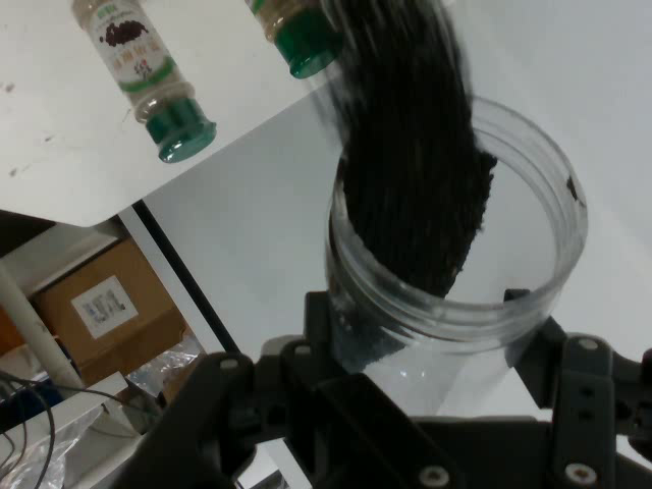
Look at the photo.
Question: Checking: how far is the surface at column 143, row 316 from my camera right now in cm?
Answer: ~122.6 cm.

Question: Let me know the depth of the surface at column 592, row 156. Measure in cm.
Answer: ~98.6 cm.

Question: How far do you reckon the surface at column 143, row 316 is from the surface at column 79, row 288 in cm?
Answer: ~13.8 cm.

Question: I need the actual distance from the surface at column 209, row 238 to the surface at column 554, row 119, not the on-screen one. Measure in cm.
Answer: ~60.9 cm.

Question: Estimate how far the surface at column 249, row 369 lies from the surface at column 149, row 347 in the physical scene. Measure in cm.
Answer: ~116.7 cm.

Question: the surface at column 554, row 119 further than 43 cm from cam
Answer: Yes.

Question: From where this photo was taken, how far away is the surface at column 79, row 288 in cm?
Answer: ~123.4 cm.

